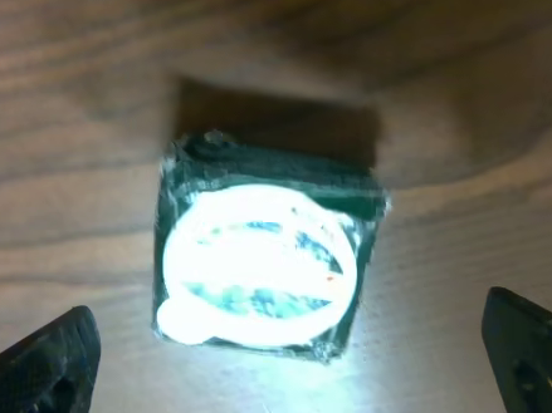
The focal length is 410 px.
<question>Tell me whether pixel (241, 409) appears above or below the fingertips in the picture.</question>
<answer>below</answer>
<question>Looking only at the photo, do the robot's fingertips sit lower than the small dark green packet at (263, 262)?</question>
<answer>yes</answer>
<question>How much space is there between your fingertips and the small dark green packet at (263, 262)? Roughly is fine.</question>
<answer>2 centimeters</answer>
